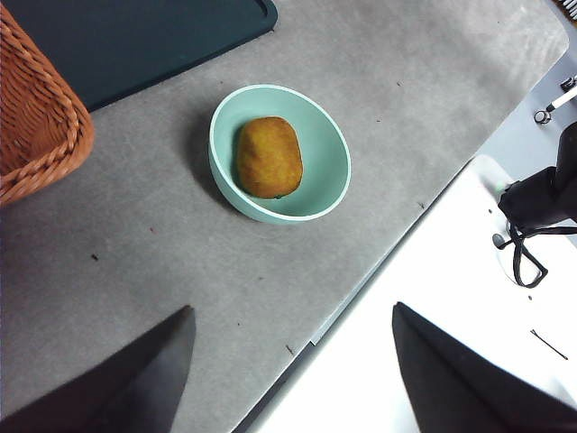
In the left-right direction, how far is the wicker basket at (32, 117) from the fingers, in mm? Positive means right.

-172

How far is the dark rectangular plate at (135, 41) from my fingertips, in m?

0.328

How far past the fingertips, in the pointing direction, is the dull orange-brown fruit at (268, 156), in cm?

21.5

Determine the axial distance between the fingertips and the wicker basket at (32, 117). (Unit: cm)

16.8

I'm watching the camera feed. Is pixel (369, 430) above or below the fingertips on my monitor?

Below.

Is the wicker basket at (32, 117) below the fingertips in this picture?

No.

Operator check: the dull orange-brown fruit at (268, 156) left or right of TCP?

left

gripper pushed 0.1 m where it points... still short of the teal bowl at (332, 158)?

Yes.

